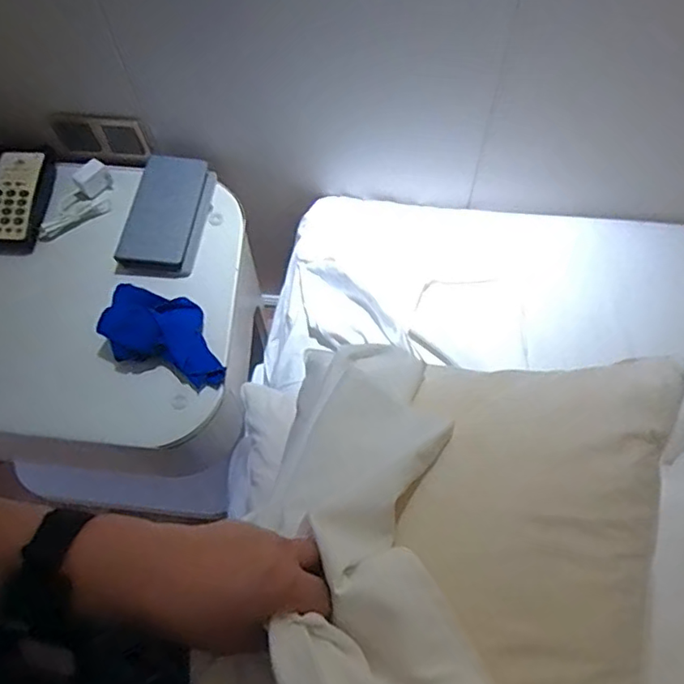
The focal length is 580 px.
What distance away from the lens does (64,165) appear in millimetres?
1109

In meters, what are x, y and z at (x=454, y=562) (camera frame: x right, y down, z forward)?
(0.088, 0.174, 0.455)

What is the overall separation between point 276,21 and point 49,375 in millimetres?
681

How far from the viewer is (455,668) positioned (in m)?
0.373

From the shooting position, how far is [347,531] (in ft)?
1.401

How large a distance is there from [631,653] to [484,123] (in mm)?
837

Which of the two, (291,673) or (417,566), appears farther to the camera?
(417,566)

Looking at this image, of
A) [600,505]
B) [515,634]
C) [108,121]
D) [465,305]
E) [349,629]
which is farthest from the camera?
[108,121]

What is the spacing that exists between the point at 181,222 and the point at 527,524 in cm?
78.8

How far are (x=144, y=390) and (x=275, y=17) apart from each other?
632mm

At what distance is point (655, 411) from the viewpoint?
0.532 m

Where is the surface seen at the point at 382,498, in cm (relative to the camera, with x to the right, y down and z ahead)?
(3.2, 12.1, 44.8)

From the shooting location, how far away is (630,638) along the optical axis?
47.8 centimetres

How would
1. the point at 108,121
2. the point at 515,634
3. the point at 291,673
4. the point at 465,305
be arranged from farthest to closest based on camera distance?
the point at 108,121 > the point at 465,305 > the point at 515,634 > the point at 291,673

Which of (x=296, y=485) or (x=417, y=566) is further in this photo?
(x=296, y=485)

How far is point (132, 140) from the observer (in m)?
1.127

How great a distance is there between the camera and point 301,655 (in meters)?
0.357

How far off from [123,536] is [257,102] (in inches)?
38.03

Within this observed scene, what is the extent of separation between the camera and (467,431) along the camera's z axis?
532 millimetres

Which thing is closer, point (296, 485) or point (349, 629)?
point (349, 629)

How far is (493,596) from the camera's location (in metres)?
0.448

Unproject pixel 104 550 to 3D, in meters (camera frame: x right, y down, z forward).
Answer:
(-0.141, 0.124, 0.344)

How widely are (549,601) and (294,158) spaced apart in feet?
3.394
